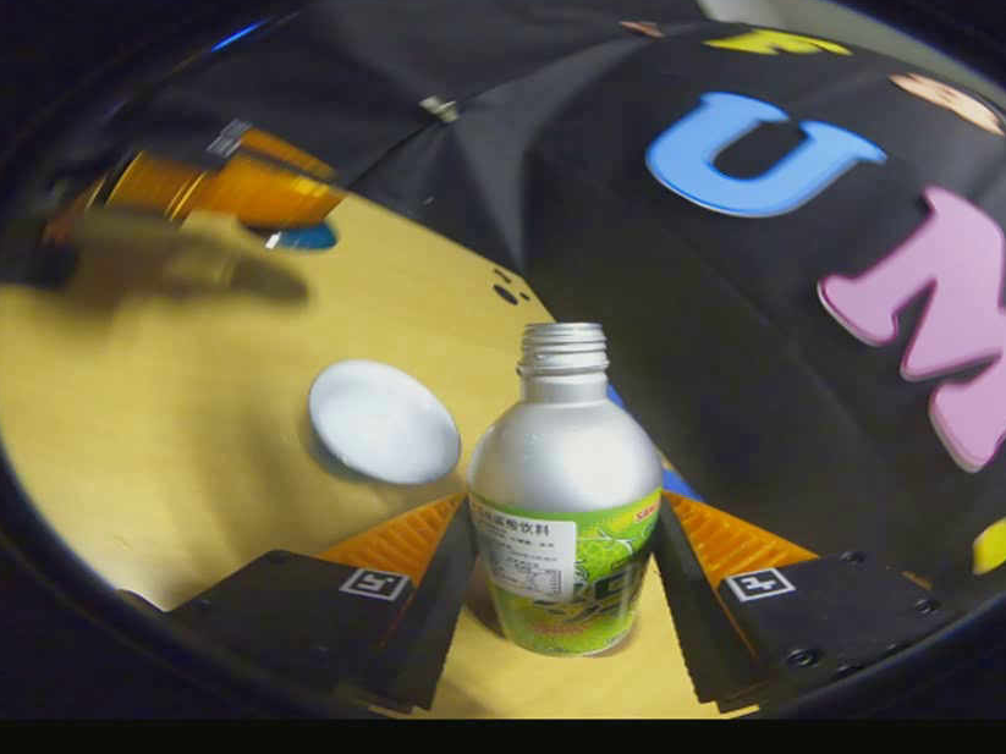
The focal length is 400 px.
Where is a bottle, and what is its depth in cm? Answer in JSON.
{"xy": [564, 457], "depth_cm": 11.1}
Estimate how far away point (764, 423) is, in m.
0.486
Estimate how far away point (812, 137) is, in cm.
45.1
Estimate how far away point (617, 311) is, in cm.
68.4
